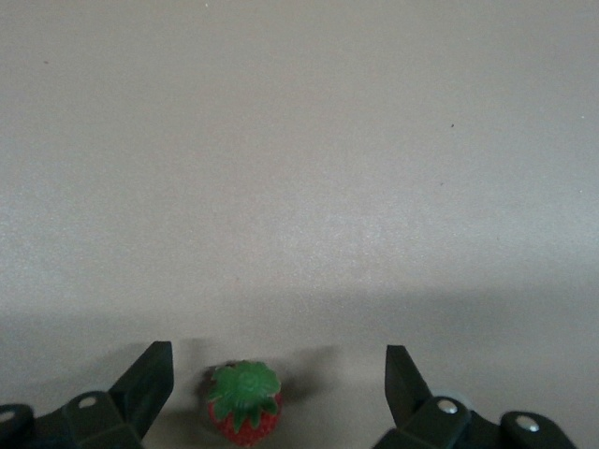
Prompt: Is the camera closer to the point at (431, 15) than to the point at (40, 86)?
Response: no

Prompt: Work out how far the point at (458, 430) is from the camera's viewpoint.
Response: I'd say 0.095 m.

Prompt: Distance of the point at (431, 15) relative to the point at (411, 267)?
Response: It's about 0.159 m.

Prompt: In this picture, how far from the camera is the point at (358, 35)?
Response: 0.209 m or so.

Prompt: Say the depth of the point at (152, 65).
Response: 0.175 m, roughly.

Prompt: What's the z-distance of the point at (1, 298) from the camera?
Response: Maybe 0.145 m.

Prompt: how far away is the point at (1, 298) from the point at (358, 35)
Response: Roughly 0.218 m.

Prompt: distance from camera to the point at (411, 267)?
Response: Roughly 0.195 m from the viewpoint.

